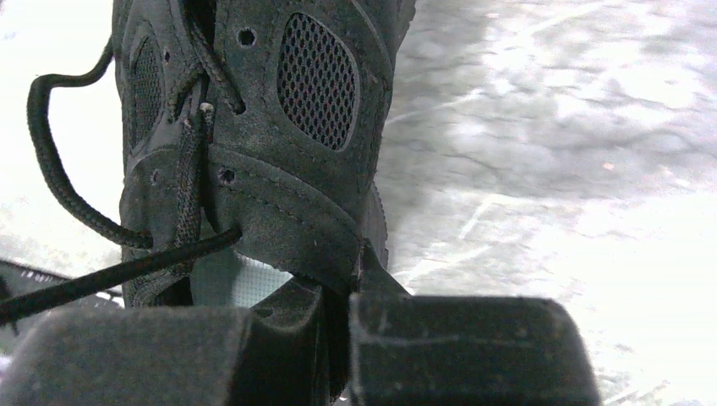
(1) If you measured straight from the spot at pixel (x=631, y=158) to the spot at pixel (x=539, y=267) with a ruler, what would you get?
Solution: roughly 7 cm
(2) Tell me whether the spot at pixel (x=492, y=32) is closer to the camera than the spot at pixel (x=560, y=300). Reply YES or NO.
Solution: YES
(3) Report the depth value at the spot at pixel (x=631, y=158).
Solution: roughly 16 cm
